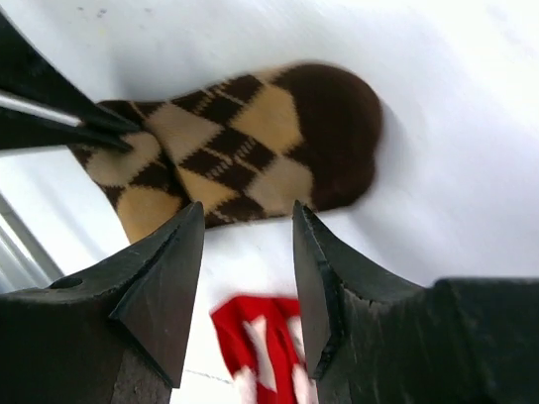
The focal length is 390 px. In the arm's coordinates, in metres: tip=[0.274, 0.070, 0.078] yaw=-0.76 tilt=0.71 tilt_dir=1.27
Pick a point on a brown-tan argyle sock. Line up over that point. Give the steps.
Brown-tan argyle sock: pixel (251, 144)
Going straight down, the gripper lands at: (283, 181)
Error right in the picture ≈ -0.019 m
Error up in the picture ≈ 0.015 m
Picture right, in the arm's axes = (cos(yaw), sin(yaw)) = (cos(-0.76), sin(-0.76)) = (0.725, -0.689)
Picture up, in the arm's axes = (-sin(yaw), cos(yaw)) = (0.689, 0.725)
Move = error right × picture right + error up × picture up = -0.019 × (0.725, -0.689) + 0.015 × (0.689, 0.725) = (-0.003, 0.024) m
Target = tip + move = (0.274, 0.070) + (-0.003, 0.024) = (0.271, 0.094) m
Distance to move = √((-0.003)² + 0.024²) = 0.024 m
Lined up before the move (within 0.02 m)? 0.024 ≥ 0.02, so no
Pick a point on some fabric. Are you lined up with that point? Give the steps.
Fabric: pixel (260, 337)
Going straight down, the gripper lands at: (283, 181)
Error right in the picture ≈ -0.020 m
Error up in the picture ≈ -0.110 m
Picture right, in the arm's axes = (cos(yaw), sin(yaw)) = (cos(-0.76), sin(-0.76)) = (0.725, -0.689)
Picture up, in the arm's axes = (-sin(yaw), cos(yaw)) = (0.689, 0.725)
Move = error right × picture right + error up × picture up = -0.020 × (0.725, -0.689) + (-0.110) × (0.689, 0.725) = (-0.090, -0.066) m
Target = tip + move = (0.274, 0.070) + (-0.090, -0.066) = (0.184, 0.004) m
Distance to move = √((-0.090)² + (-0.066)²) = 0.112 m
Lined up (within 0.02 m)? 0.112 ≥ 0.02, so no
